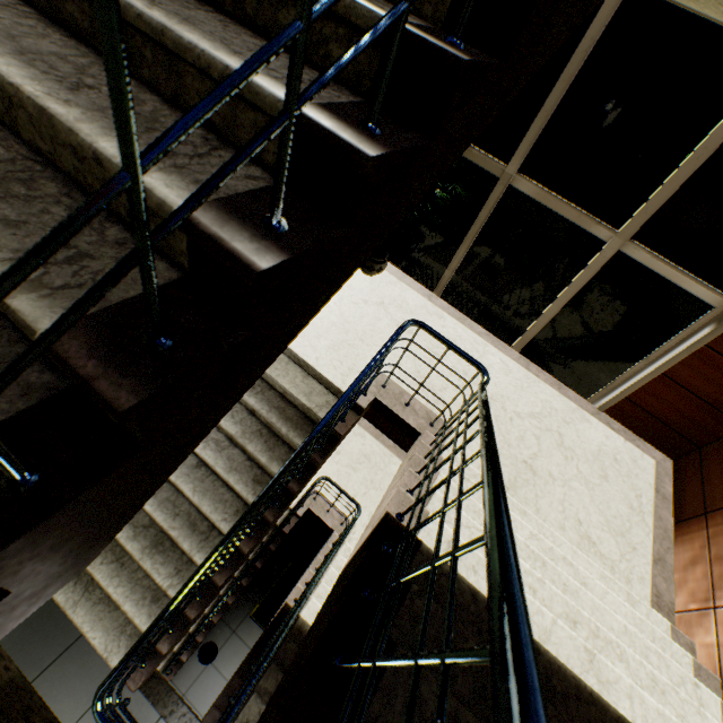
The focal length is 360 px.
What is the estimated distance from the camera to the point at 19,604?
74cm

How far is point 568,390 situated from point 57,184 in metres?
5.34

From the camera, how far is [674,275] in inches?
148

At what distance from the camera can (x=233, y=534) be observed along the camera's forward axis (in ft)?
8.66

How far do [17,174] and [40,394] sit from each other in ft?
1.90

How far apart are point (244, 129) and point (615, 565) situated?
14.4 feet

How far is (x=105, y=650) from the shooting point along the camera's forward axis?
312 cm

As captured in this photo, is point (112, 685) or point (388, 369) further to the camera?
point (388, 369)

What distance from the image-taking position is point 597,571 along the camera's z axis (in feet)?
10.1

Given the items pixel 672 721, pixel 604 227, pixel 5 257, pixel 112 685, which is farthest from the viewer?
pixel 604 227

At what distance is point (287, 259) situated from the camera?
0.73m

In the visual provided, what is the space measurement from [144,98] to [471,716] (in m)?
2.14

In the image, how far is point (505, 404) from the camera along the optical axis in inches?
168

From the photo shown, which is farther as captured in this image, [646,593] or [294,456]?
[646,593]

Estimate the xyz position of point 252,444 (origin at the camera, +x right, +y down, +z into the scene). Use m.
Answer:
(-1.08, 0.82, 3.57)

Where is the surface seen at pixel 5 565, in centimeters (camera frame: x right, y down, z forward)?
(-61, 35, 62)

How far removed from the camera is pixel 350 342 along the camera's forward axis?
162 inches

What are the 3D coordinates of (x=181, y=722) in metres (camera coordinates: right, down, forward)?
(-1.55, 3.11, 3.12)

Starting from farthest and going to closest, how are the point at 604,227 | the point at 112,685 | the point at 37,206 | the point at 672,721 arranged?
1. the point at 604,227
2. the point at 112,685
3. the point at 672,721
4. the point at 37,206

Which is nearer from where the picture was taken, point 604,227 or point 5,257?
point 5,257

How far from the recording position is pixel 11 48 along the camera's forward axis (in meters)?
0.93

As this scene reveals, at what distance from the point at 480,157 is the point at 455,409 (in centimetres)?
292

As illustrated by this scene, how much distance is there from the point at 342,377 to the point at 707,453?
4273 millimetres
